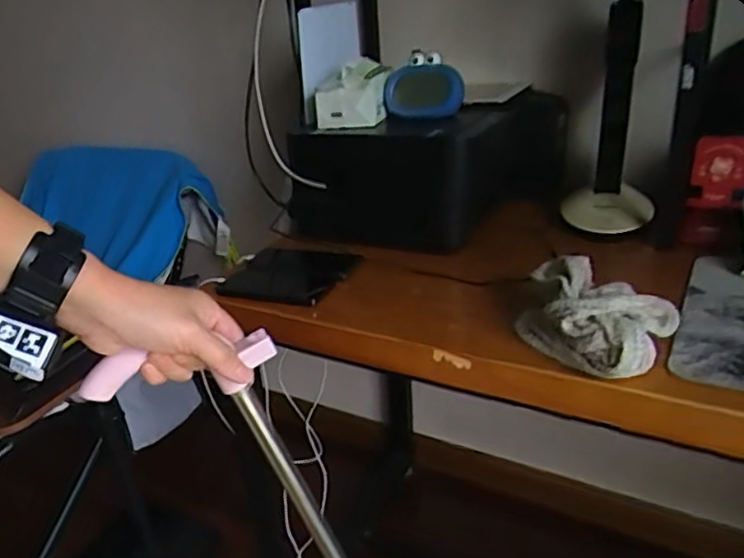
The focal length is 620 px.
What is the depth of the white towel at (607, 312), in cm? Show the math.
Edges: (538, 266), (670, 337)
Actual span ≈ 15.4 cm
Span in pixels = √((670 − 538)² + (337 − 266)²) = 150 px
Distance from the camera = focal length × actual span ÷ span in pixels = 620 × 15.4 ÷ 150 = 63.7 cm
